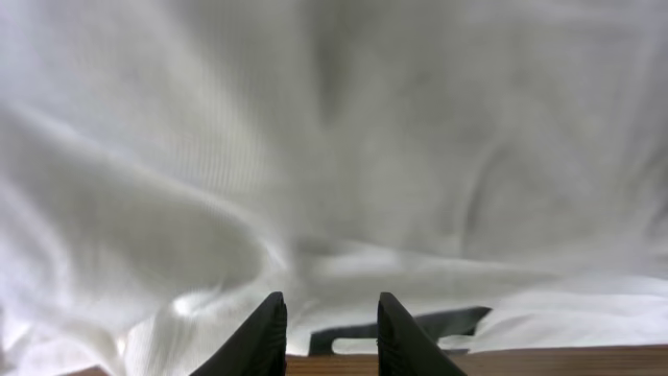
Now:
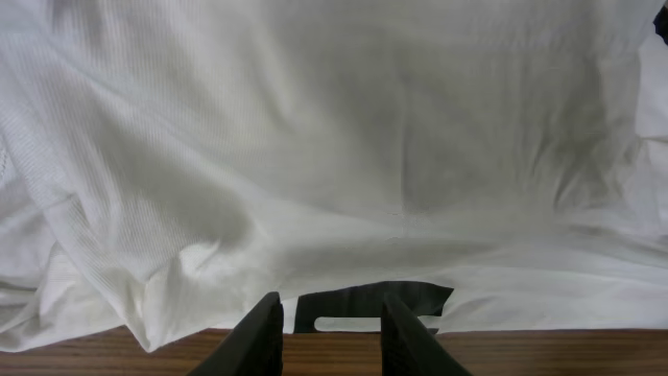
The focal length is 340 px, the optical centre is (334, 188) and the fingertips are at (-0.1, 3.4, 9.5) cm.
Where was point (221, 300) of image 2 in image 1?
[225, 334]
